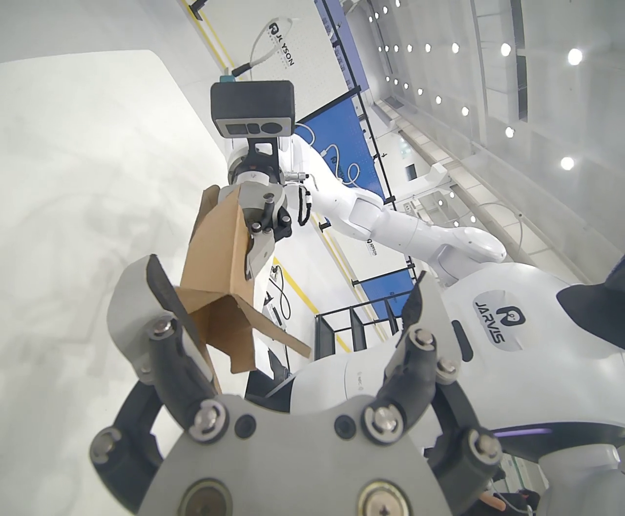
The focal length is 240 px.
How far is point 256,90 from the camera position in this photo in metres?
0.178

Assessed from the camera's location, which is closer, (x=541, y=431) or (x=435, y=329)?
(x=435, y=329)

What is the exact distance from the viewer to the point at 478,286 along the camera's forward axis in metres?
0.387

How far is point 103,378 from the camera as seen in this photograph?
255 mm

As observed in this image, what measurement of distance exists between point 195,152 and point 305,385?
640mm

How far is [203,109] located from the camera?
70.79 inches

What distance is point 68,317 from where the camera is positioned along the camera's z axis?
0.793 feet

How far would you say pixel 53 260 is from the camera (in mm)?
244

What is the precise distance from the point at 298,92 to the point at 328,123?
465 mm

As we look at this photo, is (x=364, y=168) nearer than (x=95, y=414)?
No

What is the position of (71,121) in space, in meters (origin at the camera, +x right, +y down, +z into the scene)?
(-0.319, -0.197, 0.300)

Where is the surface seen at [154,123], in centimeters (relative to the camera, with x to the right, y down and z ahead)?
(-28.8, -27.7, 44.9)

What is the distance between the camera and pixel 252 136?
0.208 m

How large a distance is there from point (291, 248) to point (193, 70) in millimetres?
1758

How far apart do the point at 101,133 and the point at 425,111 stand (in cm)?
716.5

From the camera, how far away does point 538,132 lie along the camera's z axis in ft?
10.236

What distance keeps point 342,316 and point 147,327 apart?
2979mm

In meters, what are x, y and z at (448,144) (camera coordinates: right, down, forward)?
(3.382, -2.635, 5.087)

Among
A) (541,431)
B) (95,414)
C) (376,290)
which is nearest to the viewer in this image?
(95,414)

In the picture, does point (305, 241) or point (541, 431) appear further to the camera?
point (305, 241)

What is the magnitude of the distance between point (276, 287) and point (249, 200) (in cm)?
170.1

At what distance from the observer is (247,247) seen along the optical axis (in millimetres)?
210

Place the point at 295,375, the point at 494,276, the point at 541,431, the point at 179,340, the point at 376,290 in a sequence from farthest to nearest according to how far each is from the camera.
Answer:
the point at 376,290 → the point at 295,375 → the point at 494,276 → the point at 541,431 → the point at 179,340
